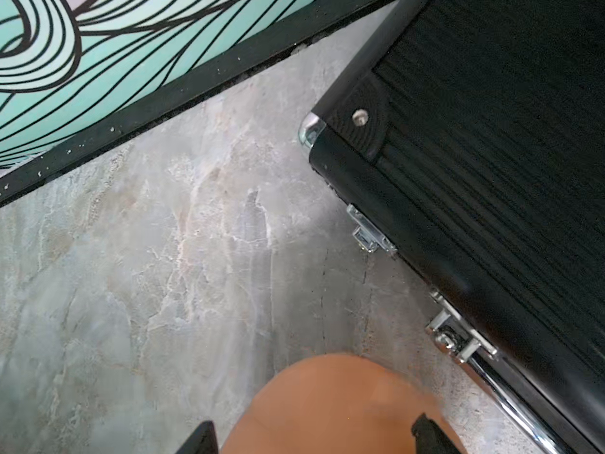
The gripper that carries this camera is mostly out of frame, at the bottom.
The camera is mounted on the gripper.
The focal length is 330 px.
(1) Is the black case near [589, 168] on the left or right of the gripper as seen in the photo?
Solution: right
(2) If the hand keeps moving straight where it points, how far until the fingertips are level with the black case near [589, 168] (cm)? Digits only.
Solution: 5.2
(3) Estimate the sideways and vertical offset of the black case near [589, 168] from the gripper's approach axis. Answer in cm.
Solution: right 9.6, up 6.2
